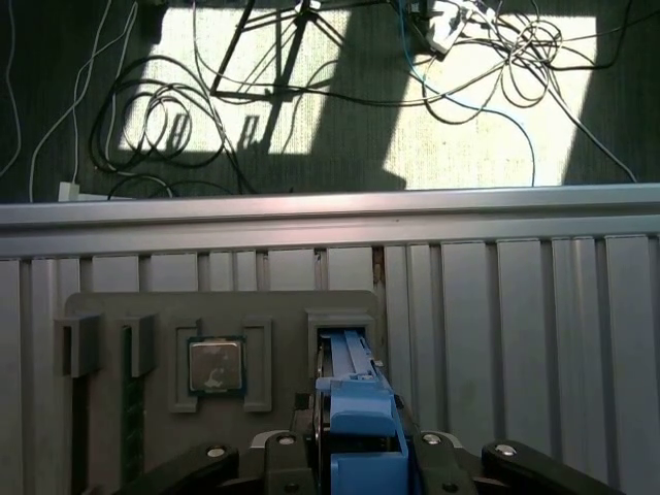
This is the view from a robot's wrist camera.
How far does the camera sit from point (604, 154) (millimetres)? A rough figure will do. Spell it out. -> one thousand one hundred seventy-five millimetres
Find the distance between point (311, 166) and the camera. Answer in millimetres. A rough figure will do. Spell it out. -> one thousand one hundred thirty-nine millimetres
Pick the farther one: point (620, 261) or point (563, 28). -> point (563, 28)
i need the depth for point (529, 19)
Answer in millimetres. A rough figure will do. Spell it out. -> one thousand one hundred seventy-nine millimetres
